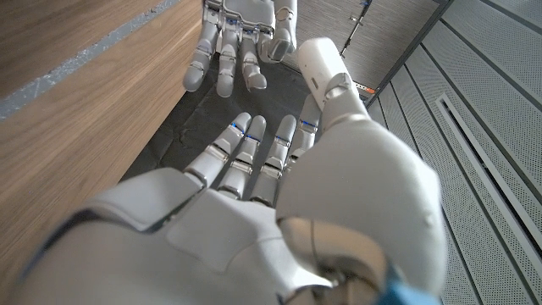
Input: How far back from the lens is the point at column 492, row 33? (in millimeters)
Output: ~1138mm
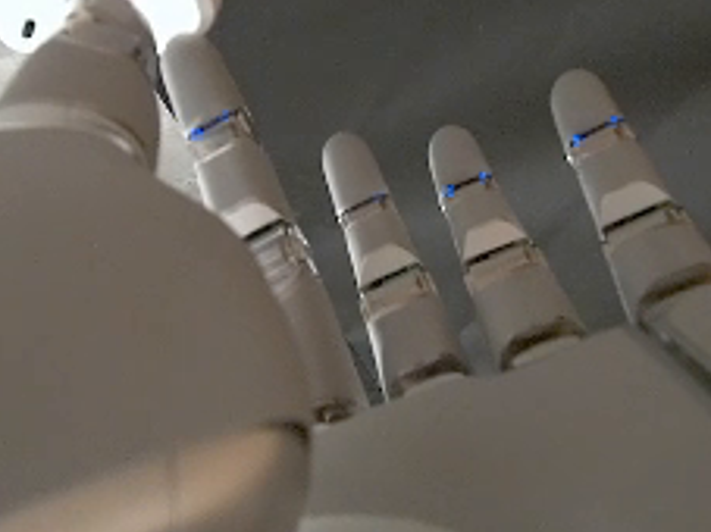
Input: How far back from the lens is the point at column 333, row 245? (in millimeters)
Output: ~748mm
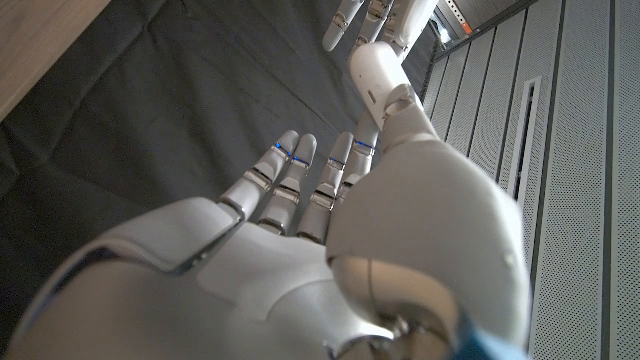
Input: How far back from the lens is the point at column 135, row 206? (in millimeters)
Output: ~397mm
